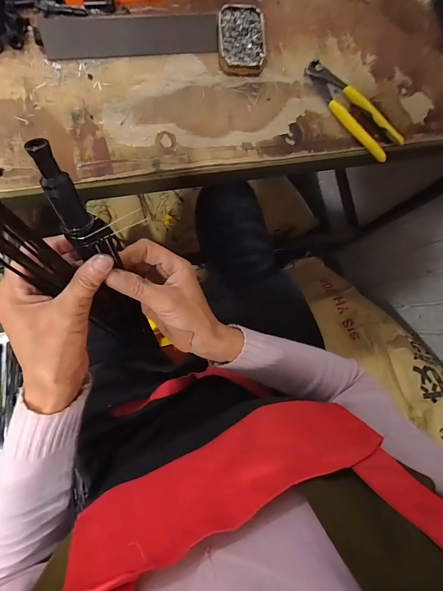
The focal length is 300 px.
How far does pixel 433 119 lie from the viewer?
41.8cm

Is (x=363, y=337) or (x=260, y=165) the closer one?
(x=260, y=165)

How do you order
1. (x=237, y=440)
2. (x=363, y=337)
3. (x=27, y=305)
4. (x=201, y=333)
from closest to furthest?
1. (x=27, y=305)
2. (x=237, y=440)
3. (x=201, y=333)
4. (x=363, y=337)

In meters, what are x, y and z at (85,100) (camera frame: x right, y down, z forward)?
(-0.171, -0.245, 0.378)

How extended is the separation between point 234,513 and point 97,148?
407 mm

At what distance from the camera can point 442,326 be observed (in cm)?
78.1

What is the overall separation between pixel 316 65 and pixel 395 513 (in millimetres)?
496

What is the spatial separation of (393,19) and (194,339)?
53.3cm

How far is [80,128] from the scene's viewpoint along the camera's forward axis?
0.374 metres

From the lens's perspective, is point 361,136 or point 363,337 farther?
point 363,337

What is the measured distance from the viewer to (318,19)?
0.426 m

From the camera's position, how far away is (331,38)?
42.7cm

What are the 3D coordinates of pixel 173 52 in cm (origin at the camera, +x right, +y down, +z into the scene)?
(-6.4, -32.1, 39.7)

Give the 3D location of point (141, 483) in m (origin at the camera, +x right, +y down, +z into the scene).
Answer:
(-0.066, 0.155, 0.247)

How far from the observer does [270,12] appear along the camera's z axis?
422 millimetres

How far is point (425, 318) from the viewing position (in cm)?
78.6

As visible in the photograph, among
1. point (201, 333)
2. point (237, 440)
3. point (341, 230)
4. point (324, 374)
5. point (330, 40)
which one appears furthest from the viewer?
point (341, 230)

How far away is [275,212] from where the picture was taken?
3.469 ft

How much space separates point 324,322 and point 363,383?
477mm

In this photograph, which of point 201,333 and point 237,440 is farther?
point 201,333

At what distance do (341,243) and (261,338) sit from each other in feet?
2.768

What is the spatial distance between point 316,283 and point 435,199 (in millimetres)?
349

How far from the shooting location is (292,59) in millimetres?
416
